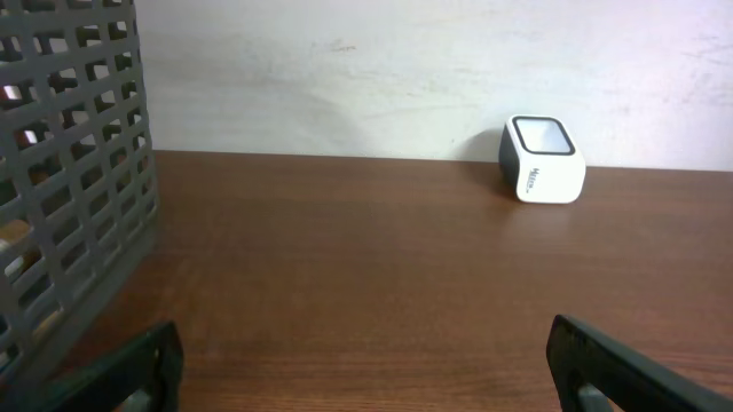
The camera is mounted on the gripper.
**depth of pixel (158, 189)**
51 cm.

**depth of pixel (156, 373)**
9 cm.

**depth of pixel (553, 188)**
50 cm.

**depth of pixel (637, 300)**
36 cm.

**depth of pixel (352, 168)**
59 cm.

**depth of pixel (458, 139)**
62 cm.

